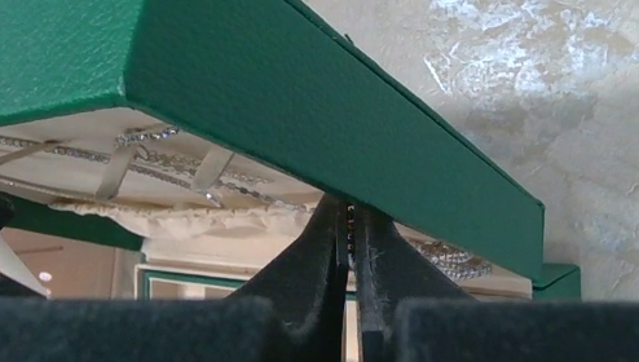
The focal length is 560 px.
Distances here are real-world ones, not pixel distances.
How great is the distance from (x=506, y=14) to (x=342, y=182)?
0.193 meters

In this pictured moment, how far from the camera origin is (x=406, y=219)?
122 mm

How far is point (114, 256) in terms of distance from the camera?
439 millimetres

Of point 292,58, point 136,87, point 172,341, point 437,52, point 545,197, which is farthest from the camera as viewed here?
point 437,52

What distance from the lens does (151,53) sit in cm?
7.1

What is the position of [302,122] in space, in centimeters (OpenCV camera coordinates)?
(-0.3, -1.0, 9.4)

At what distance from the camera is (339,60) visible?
10.3 cm

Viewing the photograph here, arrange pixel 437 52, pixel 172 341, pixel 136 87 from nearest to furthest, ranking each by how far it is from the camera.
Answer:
1. pixel 172 341
2. pixel 136 87
3. pixel 437 52

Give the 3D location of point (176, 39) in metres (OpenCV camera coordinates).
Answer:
(-0.019, -0.018, 0.073)

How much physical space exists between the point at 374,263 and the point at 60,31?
5.9cm

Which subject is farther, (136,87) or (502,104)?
(502,104)

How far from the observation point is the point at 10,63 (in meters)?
0.089

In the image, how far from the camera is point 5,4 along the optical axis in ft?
0.319

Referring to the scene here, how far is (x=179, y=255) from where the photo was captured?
1.020 feet

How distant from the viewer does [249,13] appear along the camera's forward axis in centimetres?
8.4

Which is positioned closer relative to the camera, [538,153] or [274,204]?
[274,204]

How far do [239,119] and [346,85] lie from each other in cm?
2.9

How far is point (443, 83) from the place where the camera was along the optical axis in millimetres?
278

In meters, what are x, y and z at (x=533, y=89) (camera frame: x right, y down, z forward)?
(0.098, -0.042, 0.250)

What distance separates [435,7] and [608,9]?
0.276 ft

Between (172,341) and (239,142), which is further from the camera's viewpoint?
(239,142)

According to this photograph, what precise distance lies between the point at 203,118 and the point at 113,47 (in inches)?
0.57

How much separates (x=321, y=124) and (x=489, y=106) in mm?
186
